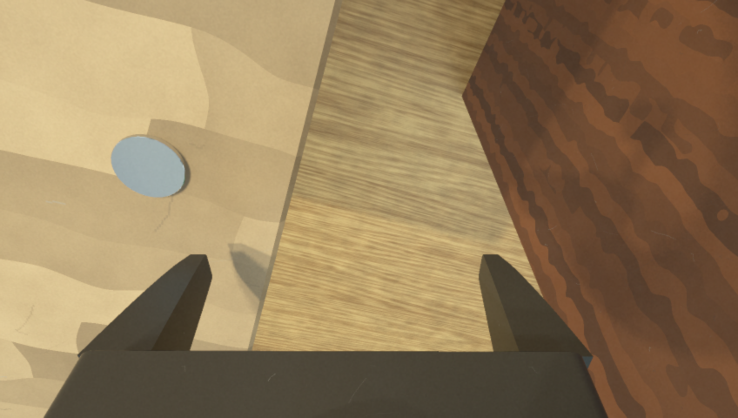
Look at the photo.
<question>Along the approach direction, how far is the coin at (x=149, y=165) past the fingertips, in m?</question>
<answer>It's 0.011m.</answer>
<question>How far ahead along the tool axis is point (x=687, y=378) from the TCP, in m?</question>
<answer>Approximately 0.109m.</answer>
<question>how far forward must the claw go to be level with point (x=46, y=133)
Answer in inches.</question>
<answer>0.5in from the fingertips.</answer>
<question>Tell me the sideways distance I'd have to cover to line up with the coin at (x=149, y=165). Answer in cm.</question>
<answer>Should be 6.4cm to the left.</answer>
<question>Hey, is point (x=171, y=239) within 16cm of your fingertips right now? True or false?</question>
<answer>true</answer>
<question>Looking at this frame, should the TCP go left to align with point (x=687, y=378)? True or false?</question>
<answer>false</answer>
